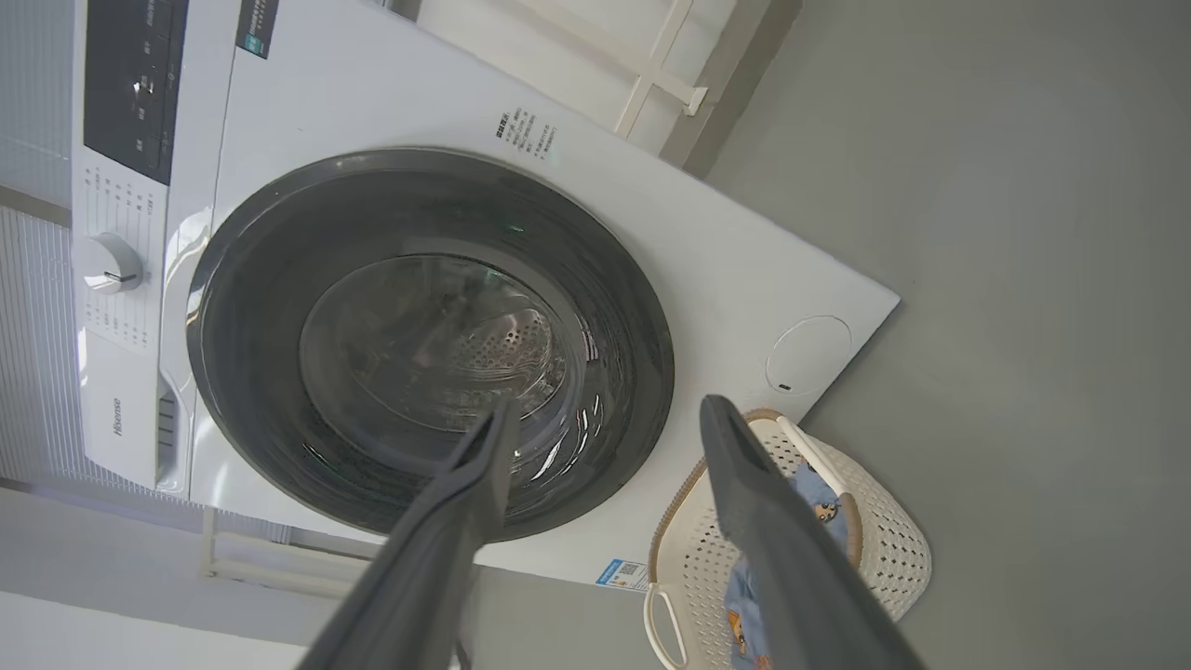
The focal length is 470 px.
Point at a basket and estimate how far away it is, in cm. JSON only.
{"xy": [692, 555], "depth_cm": 59.7}
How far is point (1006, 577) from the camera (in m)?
0.359
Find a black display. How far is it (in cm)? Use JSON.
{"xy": [134, 26], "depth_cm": 32.4}
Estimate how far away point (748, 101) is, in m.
1.073
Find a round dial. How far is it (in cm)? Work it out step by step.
Position in the image: (109, 261)
Edge pixels: (99, 235), (118, 291)
Size in the image = sqrt((118 - 99)^2 + (291 - 235)^2) = 59 px
True size ≈ 5.1 cm
Depth = focal length * true size / size in the image = 470 * 5.1 / 59 = 40.6 cm
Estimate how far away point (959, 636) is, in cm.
37.3
